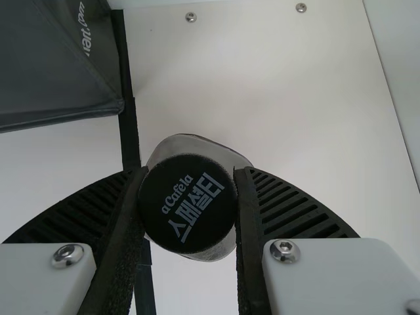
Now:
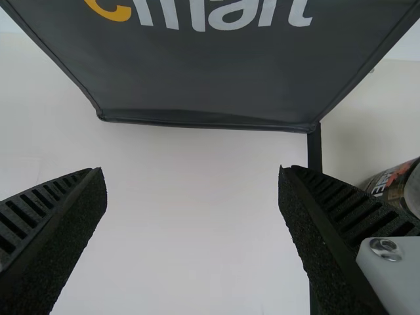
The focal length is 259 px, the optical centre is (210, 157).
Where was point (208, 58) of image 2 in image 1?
out of view
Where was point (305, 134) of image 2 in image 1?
[116, 116]
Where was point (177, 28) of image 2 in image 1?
out of view
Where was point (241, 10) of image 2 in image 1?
out of view
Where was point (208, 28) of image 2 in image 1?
out of view
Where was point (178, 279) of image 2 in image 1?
out of view
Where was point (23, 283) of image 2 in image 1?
on the gripper
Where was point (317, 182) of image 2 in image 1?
on the gripper
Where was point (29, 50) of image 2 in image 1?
out of view
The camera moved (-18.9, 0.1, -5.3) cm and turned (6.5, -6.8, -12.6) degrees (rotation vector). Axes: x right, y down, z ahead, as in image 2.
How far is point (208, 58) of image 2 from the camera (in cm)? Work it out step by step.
In image 1: out of view, so can't triangulate
Depth ≈ 20.7 cm
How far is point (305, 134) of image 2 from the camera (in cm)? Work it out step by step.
In image 1: (116, 116)
Lens distortion: small
Corrected for the turn = (116, 116) rotated by (-6.5, 6.8, 12.6) degrees = (158, 131)
Parallax in x = 158 − 305 = -147 px
Pixels from centre = 158 − 210 = -52 px
Depth = (focal length × move right − pixels from centre × move ahead) ÷ parallax = (259 × (-18.9) − (-52) × (-5.3)) ÷ (-147) = (-4895.1 − 275.6) ÷ (-147) = -5170.7 ÷ (-147) = 35.2 cm
